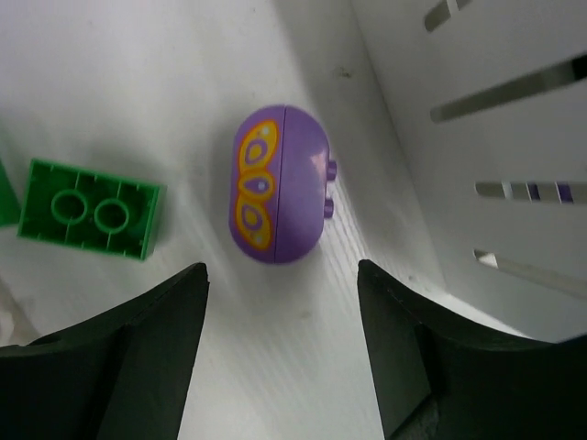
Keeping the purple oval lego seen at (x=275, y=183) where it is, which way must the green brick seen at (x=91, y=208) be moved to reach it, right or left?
right

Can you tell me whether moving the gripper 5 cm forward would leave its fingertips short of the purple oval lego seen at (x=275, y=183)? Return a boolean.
false

